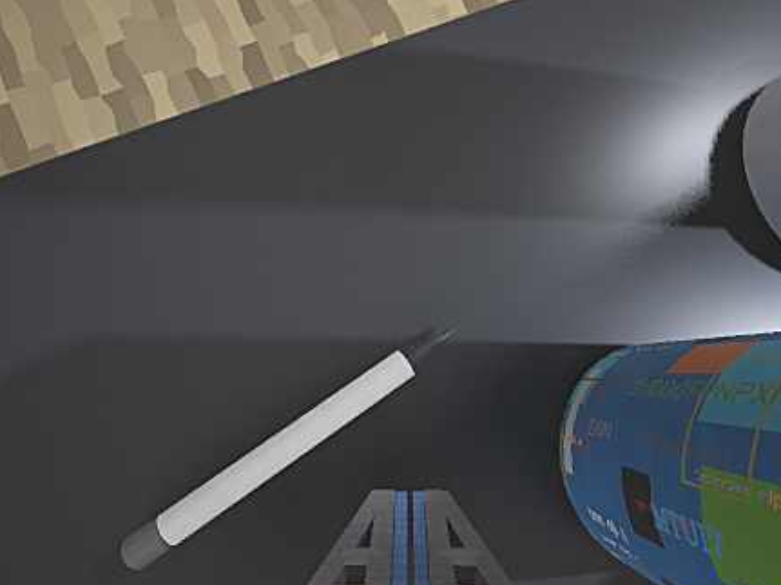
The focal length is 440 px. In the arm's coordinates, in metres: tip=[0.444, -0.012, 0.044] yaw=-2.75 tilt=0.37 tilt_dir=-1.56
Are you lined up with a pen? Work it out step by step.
Pen: pixel (274, 455)
Going straight down, the gripper lands at: (389, 470)
Error right in the image ≈ -0.031 m
Error up in the image ≈ 0.006 m
Image right, in the arm's axes = (cos(yaw), sin(yaw)) = (cos(-2.75), sin(-2.75)) = (-0.924, -0.382)
Image up, in the arm's axes = (-sin(yaw), cos(yaw)) = (0.382, -0.924)
Move = error right × image right + error up × image up = -0.031 × (-0.924, -0.382) + 0.006 × (0.382, -0.924) = (0.031, 0.006) m
Goal = tip + move = (0.444, -0.012) + (0.031, 0.006) = (0.475, -0.006) m
Length of the move = √(0.031² + 0.006²) = 0.032 m
Lined up (within 0.02 m)? 0.032 ≥ 0.02, so no
